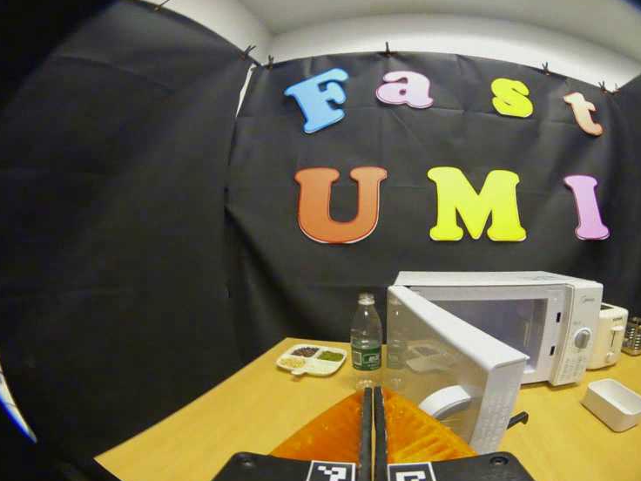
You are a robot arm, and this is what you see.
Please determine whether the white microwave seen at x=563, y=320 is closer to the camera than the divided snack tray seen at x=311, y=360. Yes
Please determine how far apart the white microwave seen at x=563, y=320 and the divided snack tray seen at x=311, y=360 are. 21.3 inches
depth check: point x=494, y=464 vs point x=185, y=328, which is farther Point x=185, y=328
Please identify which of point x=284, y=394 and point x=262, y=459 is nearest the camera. Point x=262, y=459
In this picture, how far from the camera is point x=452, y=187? 32.6 inches
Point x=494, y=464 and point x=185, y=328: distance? 33.3 inches
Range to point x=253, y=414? 14.6 inches
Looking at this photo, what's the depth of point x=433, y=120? 34.6 inches
